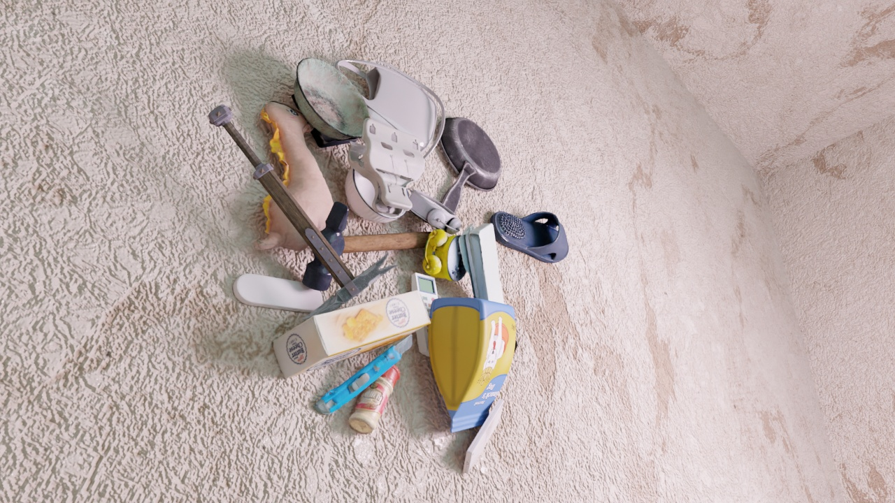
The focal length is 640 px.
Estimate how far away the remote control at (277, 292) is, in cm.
90.3
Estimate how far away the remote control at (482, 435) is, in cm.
105.2
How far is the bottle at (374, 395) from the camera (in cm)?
92.7
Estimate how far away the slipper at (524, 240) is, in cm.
141.4
